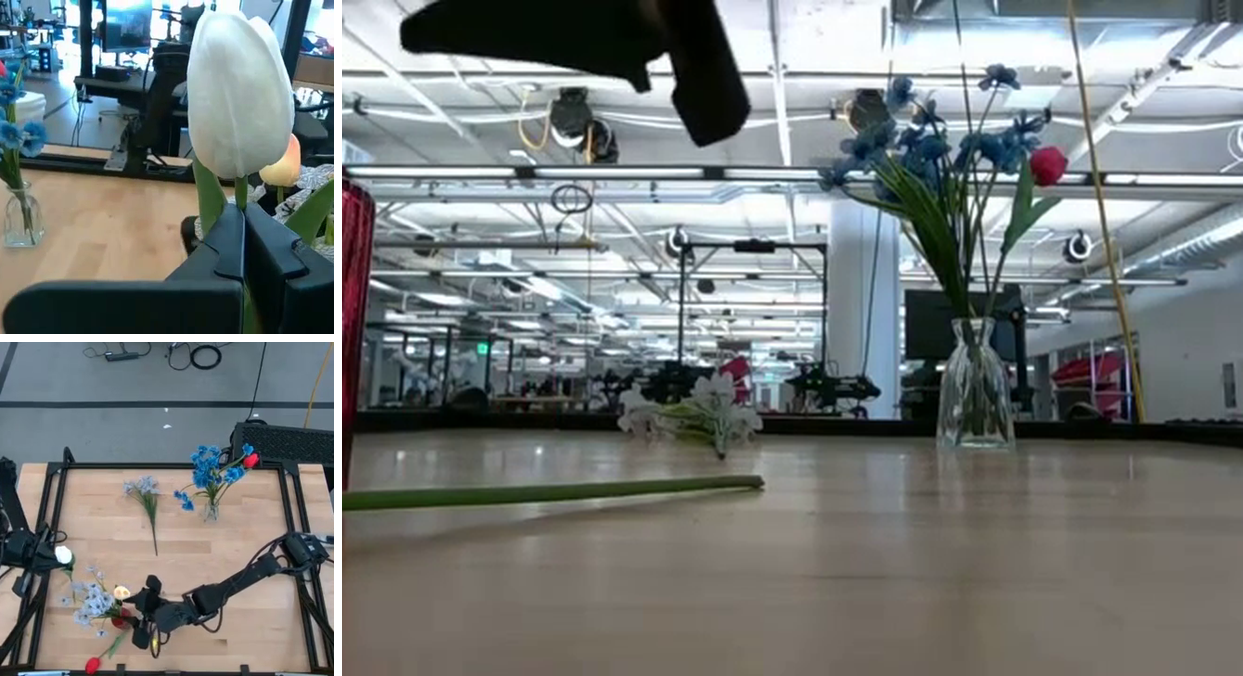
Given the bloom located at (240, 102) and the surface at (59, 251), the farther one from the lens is the surface at (59, 251).
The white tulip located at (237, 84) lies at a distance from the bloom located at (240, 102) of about 0.6 cm.
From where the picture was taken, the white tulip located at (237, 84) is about 9.4 cm away.
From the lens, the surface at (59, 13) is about 497.4 cm away.
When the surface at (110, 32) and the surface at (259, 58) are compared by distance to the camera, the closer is the surface at (259, 58).
